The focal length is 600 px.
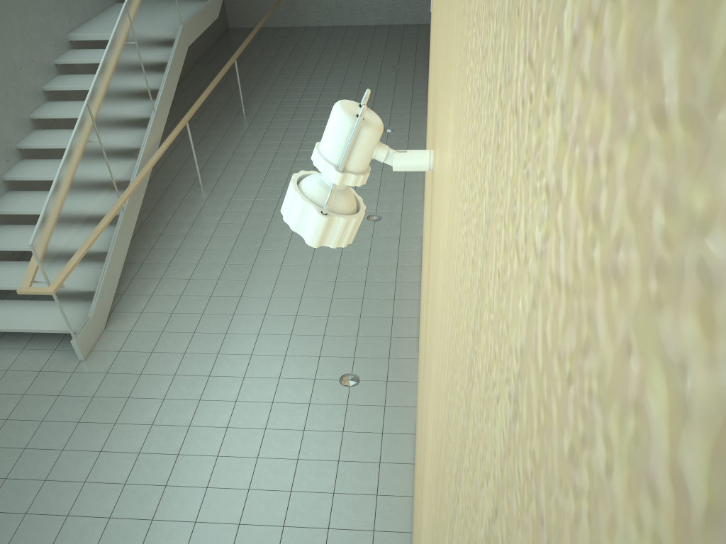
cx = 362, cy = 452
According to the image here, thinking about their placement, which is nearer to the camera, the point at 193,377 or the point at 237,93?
the point at 193,377

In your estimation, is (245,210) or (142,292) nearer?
(142,292)

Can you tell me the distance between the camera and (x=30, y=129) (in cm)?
718

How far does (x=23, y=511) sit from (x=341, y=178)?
4507mm

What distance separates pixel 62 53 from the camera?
304 inches

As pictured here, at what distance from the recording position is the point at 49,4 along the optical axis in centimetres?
743

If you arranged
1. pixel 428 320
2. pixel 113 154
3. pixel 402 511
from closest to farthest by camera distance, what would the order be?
pixel 428 320 < pixel 402 511 < pixel 113 154

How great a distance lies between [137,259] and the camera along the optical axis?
22.8ft

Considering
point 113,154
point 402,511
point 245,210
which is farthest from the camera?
point 245,210

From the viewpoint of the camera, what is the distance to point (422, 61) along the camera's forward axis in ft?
38.6

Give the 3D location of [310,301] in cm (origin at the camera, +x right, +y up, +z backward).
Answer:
(-54, 156, -623)

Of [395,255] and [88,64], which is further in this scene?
[88,64]

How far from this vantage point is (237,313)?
241 inches

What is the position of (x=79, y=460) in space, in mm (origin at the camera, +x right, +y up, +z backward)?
(-2260, -69, -4807)

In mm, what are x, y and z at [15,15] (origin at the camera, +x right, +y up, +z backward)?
(-3943, 4951, -6830)

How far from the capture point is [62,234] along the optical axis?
17.4 feet

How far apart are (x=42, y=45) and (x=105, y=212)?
10.5 ft

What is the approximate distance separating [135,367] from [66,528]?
5.98 ft

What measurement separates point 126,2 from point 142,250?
2.44 m

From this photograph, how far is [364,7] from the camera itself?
44.6 feet

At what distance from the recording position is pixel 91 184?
573 centimetres

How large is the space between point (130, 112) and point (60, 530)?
185 inches

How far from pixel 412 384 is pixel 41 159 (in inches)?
209
